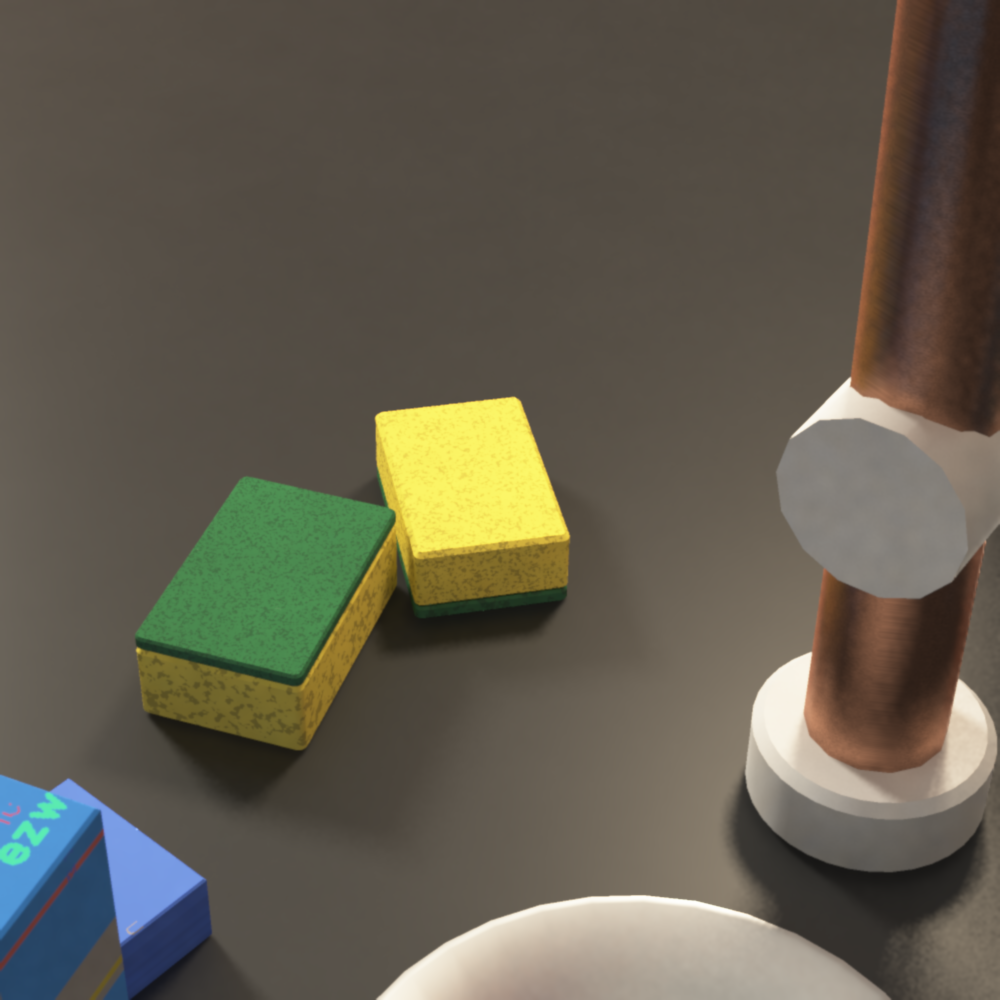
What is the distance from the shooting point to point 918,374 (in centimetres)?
66.7

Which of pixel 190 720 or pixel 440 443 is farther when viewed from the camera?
pixel 440 443

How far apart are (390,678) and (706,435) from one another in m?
0.207

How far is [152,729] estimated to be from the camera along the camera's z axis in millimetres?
831

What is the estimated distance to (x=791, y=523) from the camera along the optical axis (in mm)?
714

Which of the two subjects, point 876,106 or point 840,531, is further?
point 876,106

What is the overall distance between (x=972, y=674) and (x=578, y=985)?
0.227 meters

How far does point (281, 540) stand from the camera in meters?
0.856

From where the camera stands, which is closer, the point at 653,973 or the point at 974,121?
the point at 974,121

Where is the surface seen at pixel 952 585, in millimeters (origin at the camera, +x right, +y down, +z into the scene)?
(148, 28, 720)

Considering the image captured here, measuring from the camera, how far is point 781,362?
102.2cm

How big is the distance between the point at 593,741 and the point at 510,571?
83mm

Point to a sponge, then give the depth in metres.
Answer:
(471, 508), 0.882 metres

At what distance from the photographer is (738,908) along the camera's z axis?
2.520 feet

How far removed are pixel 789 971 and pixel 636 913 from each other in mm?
54

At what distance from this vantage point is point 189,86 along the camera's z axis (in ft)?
3.992

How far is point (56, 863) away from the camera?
41.3 centimetres

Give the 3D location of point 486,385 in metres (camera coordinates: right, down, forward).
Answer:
(-0.006, -0.052, 1.005)
